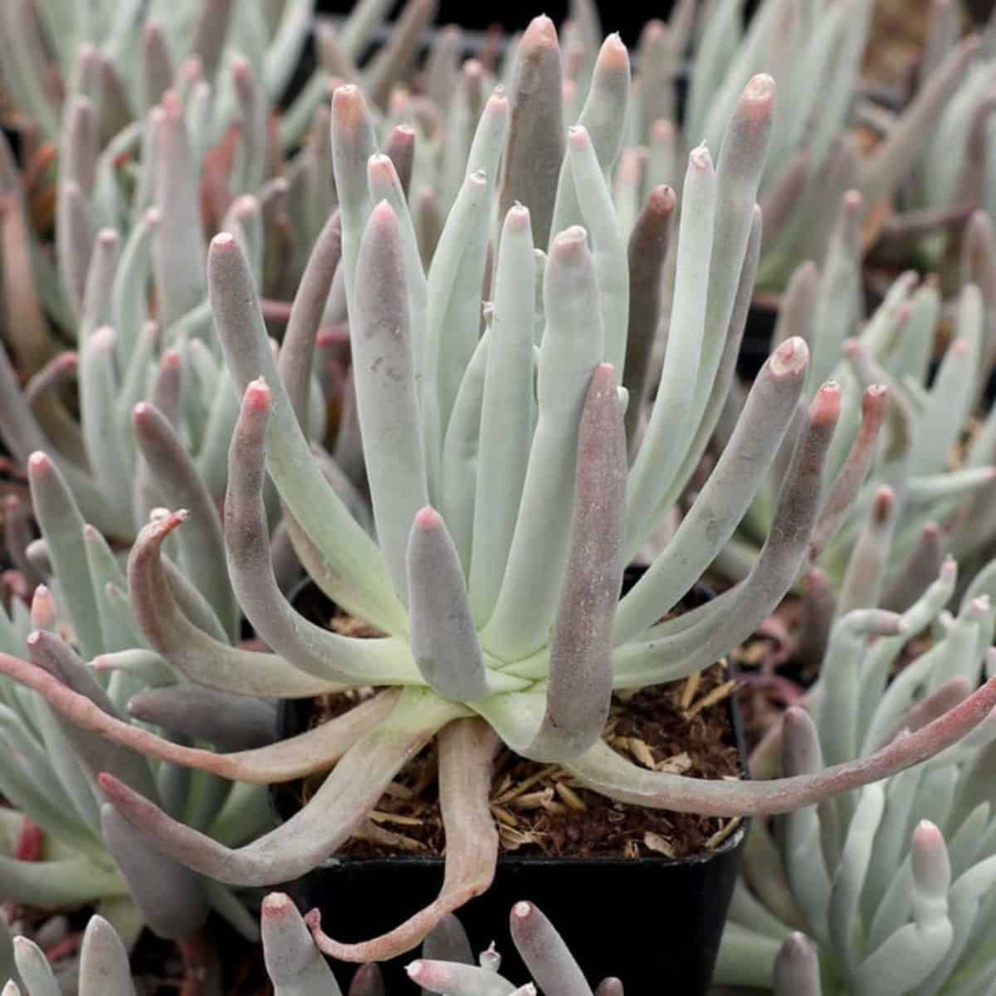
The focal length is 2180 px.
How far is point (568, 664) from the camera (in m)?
0.370
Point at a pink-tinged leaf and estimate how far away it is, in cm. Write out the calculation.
Position in the image: (588, 582)
Endpoints: (569, 755), (612, 369)
Span in pixels = √((612 − 569)² + (755 − 369)²) = 388 px
Actual span ≈ 6.5 cm
Depth = focal length × actual span / span in pixels = 2180 × 6.5 / 388 = 36.5 cm
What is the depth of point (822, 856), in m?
0.461
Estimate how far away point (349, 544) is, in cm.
41.5
